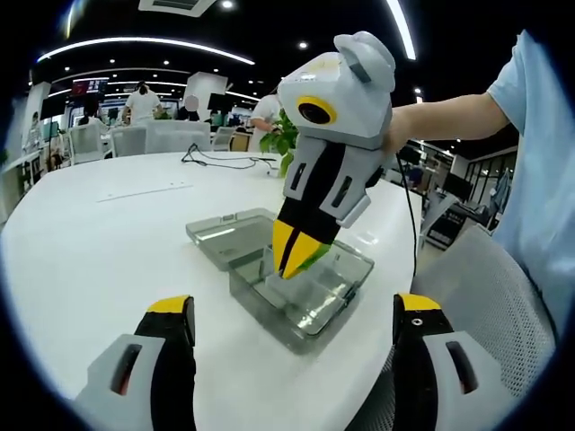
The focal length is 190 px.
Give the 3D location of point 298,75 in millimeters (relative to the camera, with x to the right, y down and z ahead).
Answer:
(4, -87, 95)

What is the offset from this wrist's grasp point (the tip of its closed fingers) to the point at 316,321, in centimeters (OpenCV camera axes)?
(1.8, 3.6, 3.3)

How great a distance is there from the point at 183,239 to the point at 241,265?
136mm

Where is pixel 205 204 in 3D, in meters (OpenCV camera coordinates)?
(-0.198, -0.023, 0.402)

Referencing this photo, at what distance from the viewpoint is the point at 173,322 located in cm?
6.5

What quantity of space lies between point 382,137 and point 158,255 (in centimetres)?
29.9

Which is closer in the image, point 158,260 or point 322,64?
point 322,64

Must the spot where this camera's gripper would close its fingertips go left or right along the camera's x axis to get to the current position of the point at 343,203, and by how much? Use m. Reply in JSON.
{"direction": "right", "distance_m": 0.035}

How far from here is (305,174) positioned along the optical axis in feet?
0.53

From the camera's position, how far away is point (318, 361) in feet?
0.47

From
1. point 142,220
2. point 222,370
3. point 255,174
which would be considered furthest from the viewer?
point 255,174

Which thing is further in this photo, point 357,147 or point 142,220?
point 142,220

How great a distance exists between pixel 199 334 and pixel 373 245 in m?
0.38

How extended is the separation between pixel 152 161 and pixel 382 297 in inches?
37.20

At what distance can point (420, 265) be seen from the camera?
74.87 inches

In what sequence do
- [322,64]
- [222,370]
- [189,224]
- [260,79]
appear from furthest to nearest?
[260,79], [189,224], [222,370], [322,64]

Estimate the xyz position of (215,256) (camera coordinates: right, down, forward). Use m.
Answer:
(-0.090, 0.049, 0.207)

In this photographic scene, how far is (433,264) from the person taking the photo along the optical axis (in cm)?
28.7

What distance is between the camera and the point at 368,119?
3.99 inches

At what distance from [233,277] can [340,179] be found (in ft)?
0.46

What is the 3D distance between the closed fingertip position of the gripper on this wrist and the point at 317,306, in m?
0.07

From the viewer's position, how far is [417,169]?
4114 mm

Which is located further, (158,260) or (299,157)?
(158,260)

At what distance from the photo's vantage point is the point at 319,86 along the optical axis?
0.09 meters

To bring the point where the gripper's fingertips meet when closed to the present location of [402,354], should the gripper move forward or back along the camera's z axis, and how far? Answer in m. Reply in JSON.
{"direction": "back", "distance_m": 0.057}

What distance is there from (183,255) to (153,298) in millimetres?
89

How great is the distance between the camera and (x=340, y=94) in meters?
0.09
